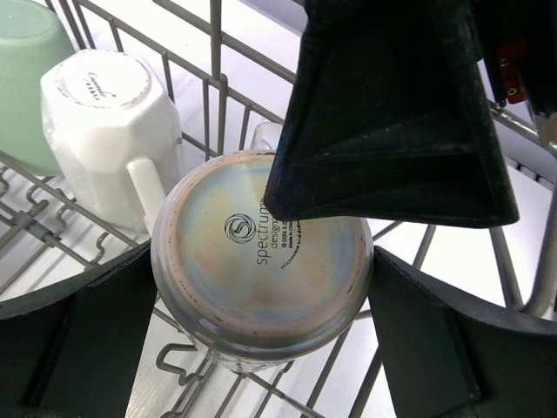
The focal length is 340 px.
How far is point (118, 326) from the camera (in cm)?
10.7
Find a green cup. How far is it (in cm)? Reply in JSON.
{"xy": [36, 43], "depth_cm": 20.5}
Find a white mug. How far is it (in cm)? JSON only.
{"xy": [110, 122], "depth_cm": 17.7}
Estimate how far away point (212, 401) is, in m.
0.275
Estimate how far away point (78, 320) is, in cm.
8.6
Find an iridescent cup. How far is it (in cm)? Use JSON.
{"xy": [262, 289], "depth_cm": 11.7}
